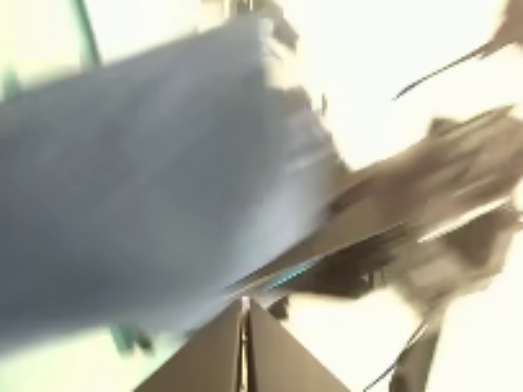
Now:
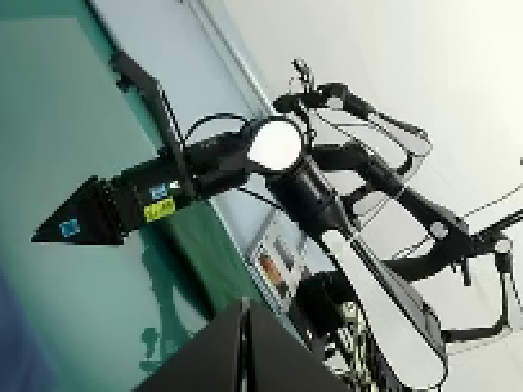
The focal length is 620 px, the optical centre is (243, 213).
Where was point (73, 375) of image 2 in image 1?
out of view
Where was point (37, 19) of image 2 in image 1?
out of view
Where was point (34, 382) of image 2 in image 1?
out of view
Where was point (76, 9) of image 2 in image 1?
out of view
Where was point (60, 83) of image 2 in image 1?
out of view
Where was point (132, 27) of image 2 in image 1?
out of view
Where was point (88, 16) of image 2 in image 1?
out of view
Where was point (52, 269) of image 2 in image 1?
out of view
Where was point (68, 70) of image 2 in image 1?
out of view
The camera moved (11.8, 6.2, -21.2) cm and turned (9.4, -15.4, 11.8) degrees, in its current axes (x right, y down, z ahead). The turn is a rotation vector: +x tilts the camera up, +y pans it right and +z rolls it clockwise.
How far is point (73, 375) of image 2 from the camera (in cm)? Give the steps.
In image 1: out of view, so can't triangulate
Depth by eye ≈ 68.0 cm
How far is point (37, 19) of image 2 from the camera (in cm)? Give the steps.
In image 1: out of view, so can't triangulate
Depth by eye ≈ 94.5 cm
